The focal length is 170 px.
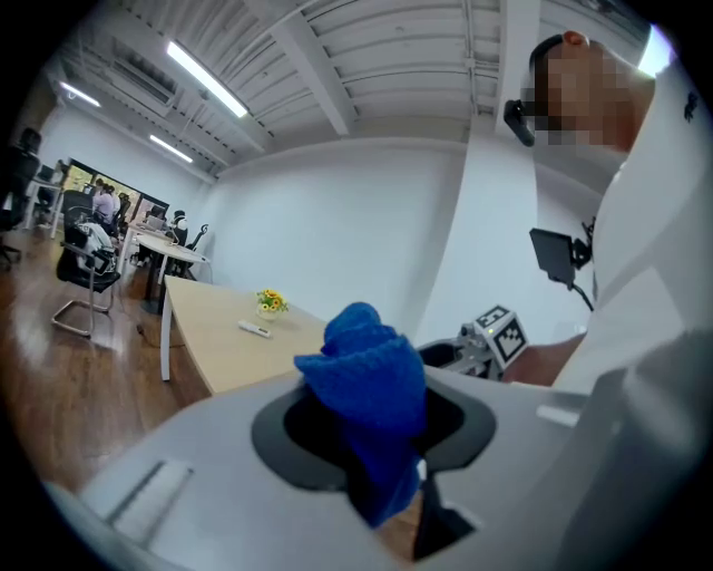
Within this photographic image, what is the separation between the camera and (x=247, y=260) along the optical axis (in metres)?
1.860

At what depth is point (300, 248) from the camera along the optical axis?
5.066 feet

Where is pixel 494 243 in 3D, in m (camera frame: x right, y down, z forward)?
(0.691, -0.201, 0.722)

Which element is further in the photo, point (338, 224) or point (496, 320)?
point (338, 224)

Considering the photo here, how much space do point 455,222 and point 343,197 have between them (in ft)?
3.308

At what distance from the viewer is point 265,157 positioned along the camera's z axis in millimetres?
2084

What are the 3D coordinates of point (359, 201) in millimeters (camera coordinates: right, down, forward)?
(-8, -699, 1360)

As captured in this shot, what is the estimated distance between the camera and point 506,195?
71.7cm

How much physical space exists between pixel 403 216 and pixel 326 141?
1.423 metres

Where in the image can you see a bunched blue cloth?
(365, 379)

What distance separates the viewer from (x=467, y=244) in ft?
2.541

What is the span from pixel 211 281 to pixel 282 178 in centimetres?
196.9

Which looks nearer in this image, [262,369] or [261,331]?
[262,369]

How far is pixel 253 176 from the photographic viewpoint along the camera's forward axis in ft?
7.241

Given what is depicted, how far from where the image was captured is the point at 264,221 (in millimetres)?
1850

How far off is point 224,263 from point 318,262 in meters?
1.779

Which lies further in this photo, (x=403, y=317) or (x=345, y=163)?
(x=345, y=163)

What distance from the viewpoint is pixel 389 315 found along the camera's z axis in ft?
3.698
